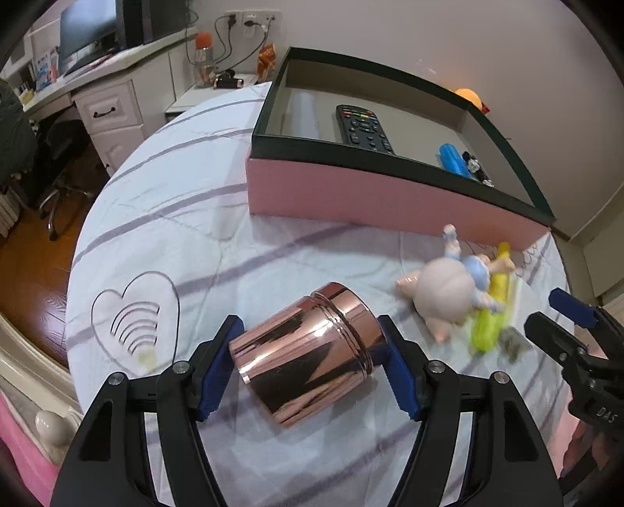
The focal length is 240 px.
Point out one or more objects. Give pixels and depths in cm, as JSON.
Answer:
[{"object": "copper canister", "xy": [312, 363], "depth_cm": 7.4}]

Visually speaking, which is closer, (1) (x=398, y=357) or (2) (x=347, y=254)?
(1) (x=398, y=357)

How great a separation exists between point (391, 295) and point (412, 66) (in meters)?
1.129

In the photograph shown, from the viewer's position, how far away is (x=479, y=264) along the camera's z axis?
0.133 meters

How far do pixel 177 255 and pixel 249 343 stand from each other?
0.080 meters

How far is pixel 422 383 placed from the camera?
0.216 feet

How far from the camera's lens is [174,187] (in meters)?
0.151

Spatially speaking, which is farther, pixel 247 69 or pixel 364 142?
pixel 247 69

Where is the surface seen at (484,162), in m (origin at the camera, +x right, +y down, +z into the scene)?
(0.239, -0.126, 0.237)

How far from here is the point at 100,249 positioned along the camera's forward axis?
11.8 cm

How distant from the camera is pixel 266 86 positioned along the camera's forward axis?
0.252m

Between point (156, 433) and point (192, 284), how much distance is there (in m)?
0.086

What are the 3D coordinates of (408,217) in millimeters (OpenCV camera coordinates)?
(69, -26, 151)

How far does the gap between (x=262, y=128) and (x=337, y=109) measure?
138 millimetres

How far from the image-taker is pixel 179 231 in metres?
0.135

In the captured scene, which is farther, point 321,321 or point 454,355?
point 454,355

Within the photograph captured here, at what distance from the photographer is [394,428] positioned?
0.322ft

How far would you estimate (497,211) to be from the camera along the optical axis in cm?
13.6
